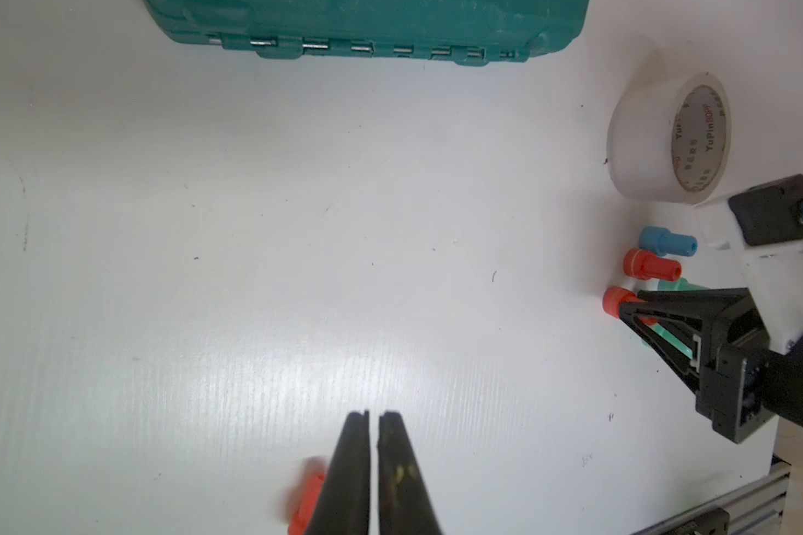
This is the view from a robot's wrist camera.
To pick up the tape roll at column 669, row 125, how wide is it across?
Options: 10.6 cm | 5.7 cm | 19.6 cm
10.6 cm
